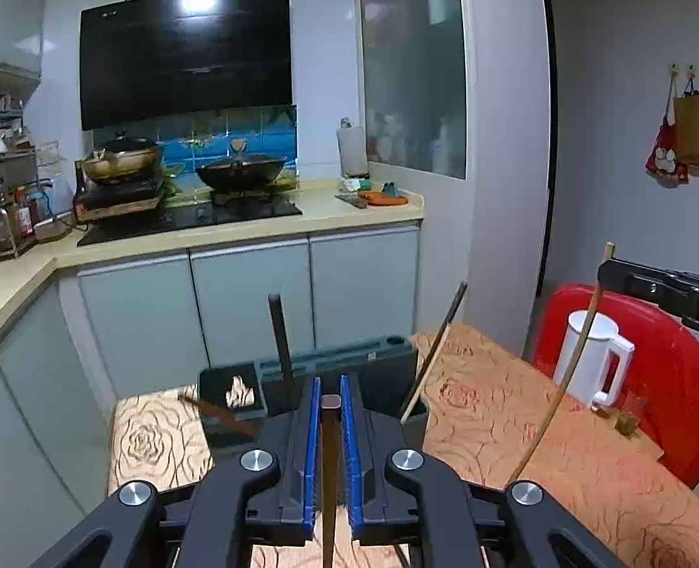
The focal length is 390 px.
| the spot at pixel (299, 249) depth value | 117.3 cm |
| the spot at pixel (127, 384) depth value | 112.5 cm |
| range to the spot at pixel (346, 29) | 146.4 cm |
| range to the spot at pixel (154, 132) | 134.9 cm |
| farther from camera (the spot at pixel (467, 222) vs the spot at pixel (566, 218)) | the spot at pixel (566, 218) |
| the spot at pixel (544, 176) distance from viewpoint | 105.7 cm |
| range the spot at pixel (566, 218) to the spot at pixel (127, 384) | 249.5 cm |
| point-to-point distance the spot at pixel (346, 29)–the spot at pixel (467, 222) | 110.5 cm |
